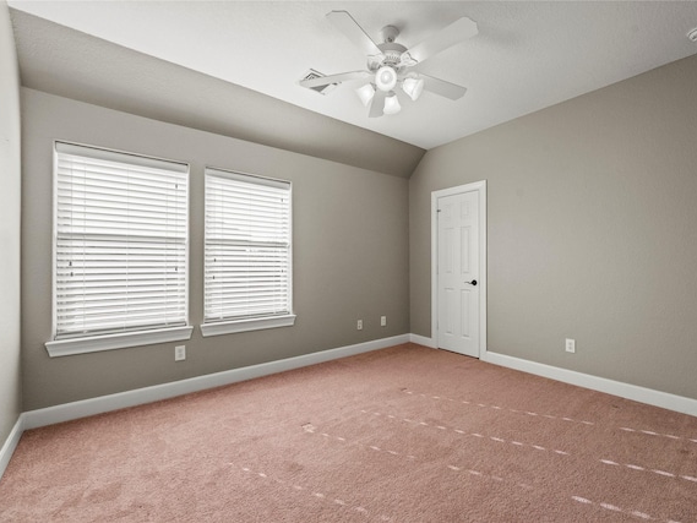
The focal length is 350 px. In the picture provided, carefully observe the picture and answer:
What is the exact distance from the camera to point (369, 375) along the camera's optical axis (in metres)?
3.74

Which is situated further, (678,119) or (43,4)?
(678,119)

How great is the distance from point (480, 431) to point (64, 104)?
155 inches

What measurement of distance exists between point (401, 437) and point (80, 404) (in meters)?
2.47

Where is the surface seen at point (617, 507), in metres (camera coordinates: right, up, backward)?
(1.32, -1.20, -1.67)

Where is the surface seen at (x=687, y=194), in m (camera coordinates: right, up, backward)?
(2.66, 0.53, -2.66)

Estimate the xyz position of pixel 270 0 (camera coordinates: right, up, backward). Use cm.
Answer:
(-47, 157, -215)

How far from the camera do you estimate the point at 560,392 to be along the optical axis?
10.3 feet

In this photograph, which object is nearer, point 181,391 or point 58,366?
point 58,366

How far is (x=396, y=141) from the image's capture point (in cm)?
449

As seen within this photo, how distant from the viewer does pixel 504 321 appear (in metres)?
3.97

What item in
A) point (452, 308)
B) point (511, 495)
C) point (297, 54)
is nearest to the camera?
point (511, 495)

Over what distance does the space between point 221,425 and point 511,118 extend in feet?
13.4

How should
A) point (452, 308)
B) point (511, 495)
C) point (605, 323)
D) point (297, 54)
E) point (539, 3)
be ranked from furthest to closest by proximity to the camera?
point (452, 308), point (605, 323), point (297, 54), point (539, 3), point (511, 495)

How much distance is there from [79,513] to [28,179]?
2.28 meters

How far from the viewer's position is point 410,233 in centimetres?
516

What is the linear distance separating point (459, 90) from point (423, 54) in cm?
48

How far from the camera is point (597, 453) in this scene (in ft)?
7.02

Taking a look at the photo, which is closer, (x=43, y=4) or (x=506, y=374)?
(x=43, y=4)

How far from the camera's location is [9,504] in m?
1.82

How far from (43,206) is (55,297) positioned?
68cm

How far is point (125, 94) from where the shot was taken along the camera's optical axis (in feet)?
9.51

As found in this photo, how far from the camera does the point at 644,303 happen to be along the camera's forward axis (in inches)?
114
